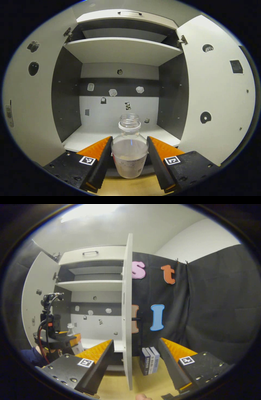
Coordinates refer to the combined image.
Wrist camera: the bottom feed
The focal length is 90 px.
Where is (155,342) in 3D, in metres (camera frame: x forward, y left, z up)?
(0.865, -0.277, -0.527)

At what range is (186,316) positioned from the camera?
2.849 feet

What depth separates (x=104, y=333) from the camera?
29.34 inches

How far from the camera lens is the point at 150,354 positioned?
54.8 cm

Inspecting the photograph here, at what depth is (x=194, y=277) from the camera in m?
0.788

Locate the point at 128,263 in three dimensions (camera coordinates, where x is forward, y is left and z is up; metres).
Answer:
(0.231, 0.007, 0.128)

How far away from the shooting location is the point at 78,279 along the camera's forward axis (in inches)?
28.07

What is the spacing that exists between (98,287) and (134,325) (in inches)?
20.76

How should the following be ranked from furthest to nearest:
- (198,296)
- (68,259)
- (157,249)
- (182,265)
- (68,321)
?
(157,249) → (182,265) → (198,296) → (68,321) → (68,259)

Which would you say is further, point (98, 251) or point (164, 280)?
point (164, 280)

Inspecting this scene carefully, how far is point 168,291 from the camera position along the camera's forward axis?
0.882 m

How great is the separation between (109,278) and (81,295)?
12.41 inches

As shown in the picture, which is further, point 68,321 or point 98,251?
point 68,321

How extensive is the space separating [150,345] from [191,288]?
90.8 cm

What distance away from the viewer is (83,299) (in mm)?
725

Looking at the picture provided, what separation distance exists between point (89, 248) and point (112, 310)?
631 millimetres

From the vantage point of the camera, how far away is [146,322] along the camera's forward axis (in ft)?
2.798
